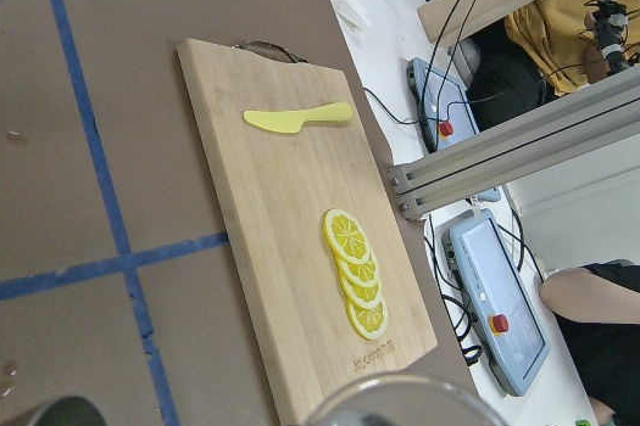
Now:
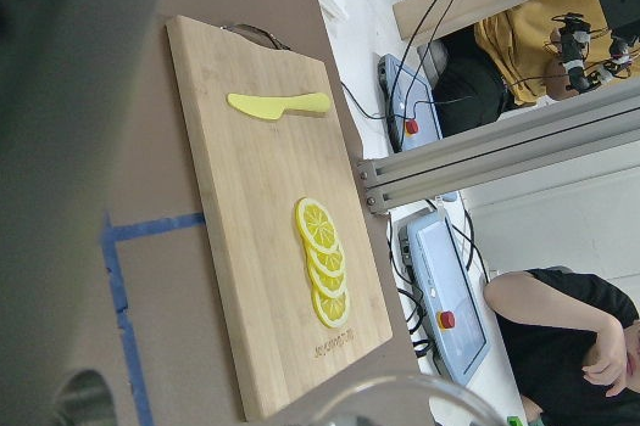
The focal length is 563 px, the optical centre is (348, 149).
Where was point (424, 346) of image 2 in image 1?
[475, 352]
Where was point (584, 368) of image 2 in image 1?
out of view
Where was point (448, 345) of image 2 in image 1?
[503, 349]
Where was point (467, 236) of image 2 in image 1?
[516, 236]
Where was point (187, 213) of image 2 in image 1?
[209, 234]
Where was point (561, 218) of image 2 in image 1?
[618, 209]
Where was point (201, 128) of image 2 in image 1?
[218, 147]
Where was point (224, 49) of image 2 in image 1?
[237, 67]
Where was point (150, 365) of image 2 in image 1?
[180, 390]
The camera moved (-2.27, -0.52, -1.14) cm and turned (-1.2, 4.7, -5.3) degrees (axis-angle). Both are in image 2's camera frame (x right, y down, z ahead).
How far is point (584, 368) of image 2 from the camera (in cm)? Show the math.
Match in image 1: out of view, so can't triangulate
Depth by eye ~ 121.4 cm
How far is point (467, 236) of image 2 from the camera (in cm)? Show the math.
Match in image 1: (516, 236)
Lens distortion: small
Corrected for the turn = (516, 236) rotated by (1.2, -4.7, 5.3) degrees = (458, 235)
Disparity in x = 458 - 467 = -9 px, too small to triangulate
Depth by eye ~ 131.3 cm
